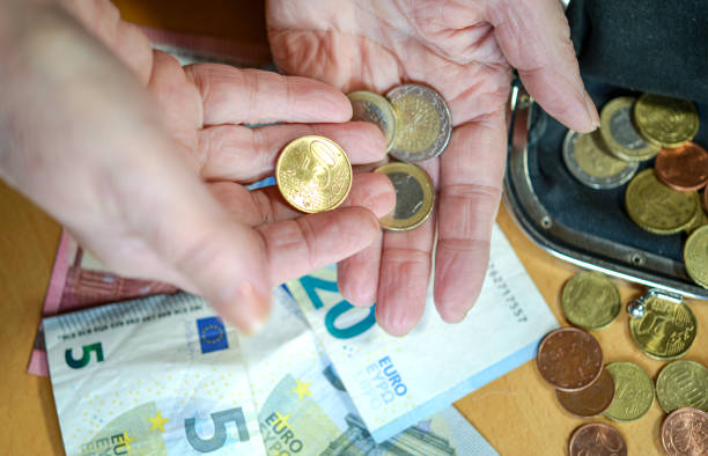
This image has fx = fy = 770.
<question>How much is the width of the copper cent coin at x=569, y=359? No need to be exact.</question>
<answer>Approx. 2 centimeters</answer>
